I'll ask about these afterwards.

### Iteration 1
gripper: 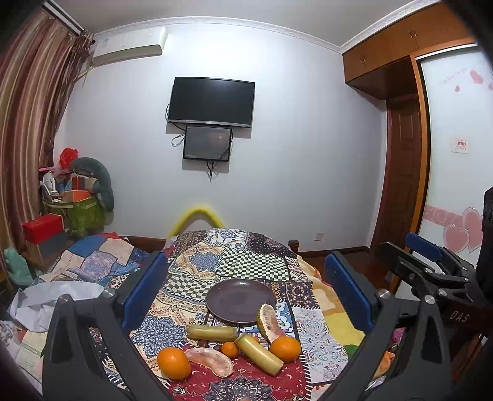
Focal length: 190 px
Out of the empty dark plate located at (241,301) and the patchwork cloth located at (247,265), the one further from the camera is the patchwork cloth.
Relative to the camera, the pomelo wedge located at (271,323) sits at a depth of thirty-seven centimetres.
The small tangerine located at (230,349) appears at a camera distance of twenty-eight centimetres.

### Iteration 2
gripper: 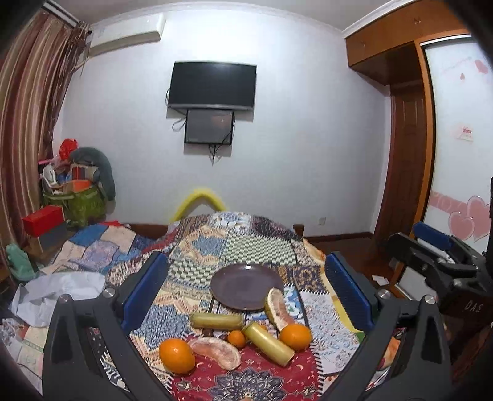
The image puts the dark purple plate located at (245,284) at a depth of forty-eight centimetres.
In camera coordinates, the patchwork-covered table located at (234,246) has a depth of seventy centimetres.
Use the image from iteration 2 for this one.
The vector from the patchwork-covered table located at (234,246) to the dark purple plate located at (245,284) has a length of twenty-three centimetres.

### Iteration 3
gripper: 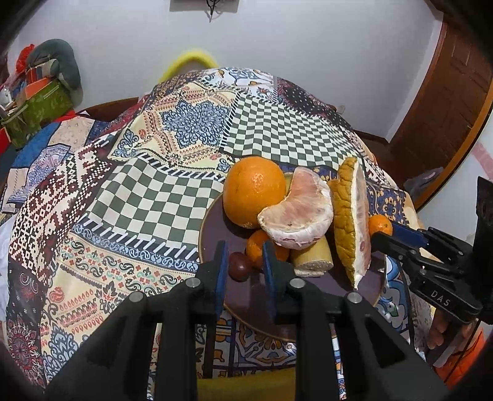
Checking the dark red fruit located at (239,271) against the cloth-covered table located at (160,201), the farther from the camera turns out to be the cloth-covered table.

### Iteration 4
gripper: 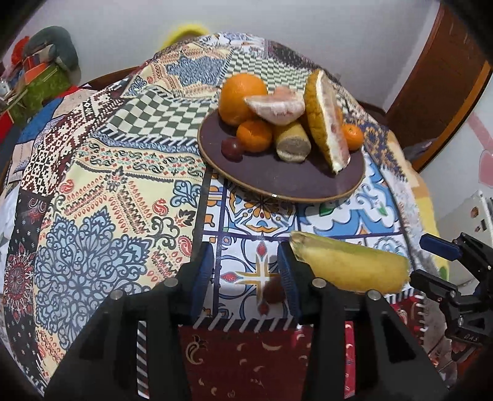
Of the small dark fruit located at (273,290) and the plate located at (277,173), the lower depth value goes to the small dark fruit.
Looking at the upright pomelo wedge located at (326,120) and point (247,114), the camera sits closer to the upright pomelo wedge located at (326,120).
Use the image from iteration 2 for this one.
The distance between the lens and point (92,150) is one hundred twenty-two centimetres.
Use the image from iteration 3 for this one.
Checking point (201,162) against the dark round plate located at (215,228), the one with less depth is the dark round plate located at (215,228).
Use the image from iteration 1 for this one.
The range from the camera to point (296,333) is thirty-six centimetres.
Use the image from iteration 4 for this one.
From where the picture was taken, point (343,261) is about eleven centimetres away.
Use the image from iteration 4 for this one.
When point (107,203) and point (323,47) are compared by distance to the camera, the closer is point (107,203).
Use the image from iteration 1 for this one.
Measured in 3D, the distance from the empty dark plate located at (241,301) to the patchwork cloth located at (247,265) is twenty-three centimetres.
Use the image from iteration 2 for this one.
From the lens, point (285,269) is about fifty-five centimetres away.
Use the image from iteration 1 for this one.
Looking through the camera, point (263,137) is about one hundred sixty-five centimetres away.
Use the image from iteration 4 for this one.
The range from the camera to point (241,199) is sixteen centimetres.
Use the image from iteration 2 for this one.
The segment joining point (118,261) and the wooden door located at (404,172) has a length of two hundred sixty-three centimetres.
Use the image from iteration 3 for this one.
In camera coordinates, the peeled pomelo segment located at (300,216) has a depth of thirteen centimetres.
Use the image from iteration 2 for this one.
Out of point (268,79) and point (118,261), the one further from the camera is point (268,79).
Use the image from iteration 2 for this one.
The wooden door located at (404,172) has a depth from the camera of one hundred fifty-nine centimetres.
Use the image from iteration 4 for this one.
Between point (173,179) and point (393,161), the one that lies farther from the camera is point (393,161).
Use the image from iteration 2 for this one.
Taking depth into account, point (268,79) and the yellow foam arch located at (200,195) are one hundred twenty-two centimetres apart.
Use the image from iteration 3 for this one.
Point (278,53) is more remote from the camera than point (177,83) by fifty-nine centimetres.
